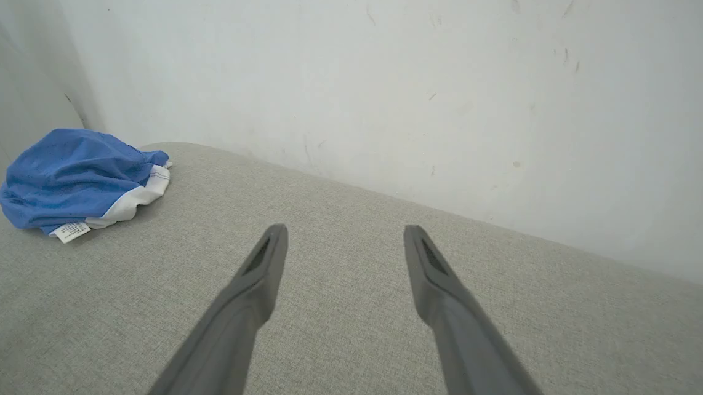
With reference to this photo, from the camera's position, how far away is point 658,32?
33.9 centimetres

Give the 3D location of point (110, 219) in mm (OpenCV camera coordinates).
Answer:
(-260, 24, 318)

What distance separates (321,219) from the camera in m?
0.367

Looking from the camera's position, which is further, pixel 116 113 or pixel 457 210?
pixel 116 113

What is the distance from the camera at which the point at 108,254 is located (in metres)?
0.291

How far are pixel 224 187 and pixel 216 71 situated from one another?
0.339m

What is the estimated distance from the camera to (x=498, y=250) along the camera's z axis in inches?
13.97

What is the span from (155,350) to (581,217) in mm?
577

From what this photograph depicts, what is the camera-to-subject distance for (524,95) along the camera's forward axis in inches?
16.81

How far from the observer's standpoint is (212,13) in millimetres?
555

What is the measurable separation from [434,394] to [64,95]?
1142 millimetres

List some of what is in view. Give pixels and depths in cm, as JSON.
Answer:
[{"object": "garment", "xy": [78, 179], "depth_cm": 30.9}]

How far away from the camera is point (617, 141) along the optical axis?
1.343ft

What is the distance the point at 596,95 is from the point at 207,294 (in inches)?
20.31

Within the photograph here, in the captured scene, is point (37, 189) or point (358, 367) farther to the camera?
point (37, 189)

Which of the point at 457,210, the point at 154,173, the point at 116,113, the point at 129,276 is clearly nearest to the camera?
the point at 129,276

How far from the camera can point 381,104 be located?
0.517 m

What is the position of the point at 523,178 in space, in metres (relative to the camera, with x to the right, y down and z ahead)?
(0.274, -0.031, 0.485)
